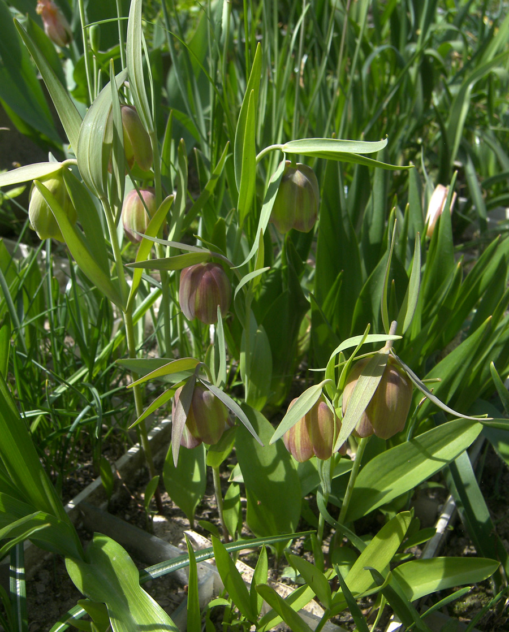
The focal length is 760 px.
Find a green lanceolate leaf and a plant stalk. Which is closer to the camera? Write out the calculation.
Green lanceolate leaf: at (268, 481), depth ≈ 35.0 cm
Plant stalk: at (353, 477), depth ≈ 31.8 cm
Comparison: 31.8 < 35.0
Closer to the camera: plant stalk
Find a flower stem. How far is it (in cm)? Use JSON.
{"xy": [139, 406], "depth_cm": 36.2}
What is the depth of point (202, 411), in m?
0.30
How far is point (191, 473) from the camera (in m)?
0.38
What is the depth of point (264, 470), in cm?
35.0
